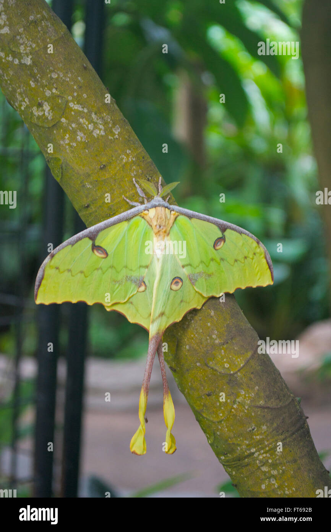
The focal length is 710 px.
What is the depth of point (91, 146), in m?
0.36
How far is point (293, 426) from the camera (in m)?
0.36
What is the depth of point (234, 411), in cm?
36.2
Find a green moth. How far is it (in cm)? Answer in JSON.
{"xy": [153, 274], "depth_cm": 36.1}
